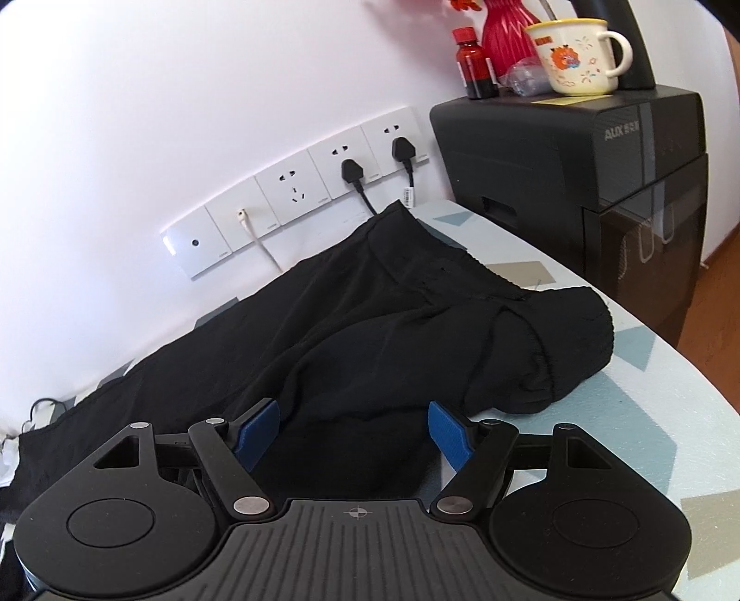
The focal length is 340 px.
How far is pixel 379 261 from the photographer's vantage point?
0.360 meters

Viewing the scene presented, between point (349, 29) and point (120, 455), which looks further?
point (349, 29)

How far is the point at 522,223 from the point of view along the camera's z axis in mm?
351

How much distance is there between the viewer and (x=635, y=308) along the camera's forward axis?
0.321 metres

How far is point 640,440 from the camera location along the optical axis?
140 mm

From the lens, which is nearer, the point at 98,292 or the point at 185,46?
the point at 185,46

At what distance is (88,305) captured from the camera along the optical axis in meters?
0.471

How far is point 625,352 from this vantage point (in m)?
0.187

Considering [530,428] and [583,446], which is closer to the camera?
[583,446]

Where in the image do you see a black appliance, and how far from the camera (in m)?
(577, 175), 0.228 m

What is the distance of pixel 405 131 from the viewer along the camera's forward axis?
17.79 inches

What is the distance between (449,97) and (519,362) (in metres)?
0.451

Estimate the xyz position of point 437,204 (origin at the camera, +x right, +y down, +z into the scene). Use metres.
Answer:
(0.121, -0.169, 0.481)

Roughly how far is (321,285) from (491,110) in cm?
26.9

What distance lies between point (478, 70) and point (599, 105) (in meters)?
0.193

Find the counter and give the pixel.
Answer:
[656,443]

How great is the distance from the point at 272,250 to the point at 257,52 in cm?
30.2

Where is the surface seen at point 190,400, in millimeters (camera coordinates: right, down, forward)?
(-181, 90, 344)

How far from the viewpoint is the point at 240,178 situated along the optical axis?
0.442 meters
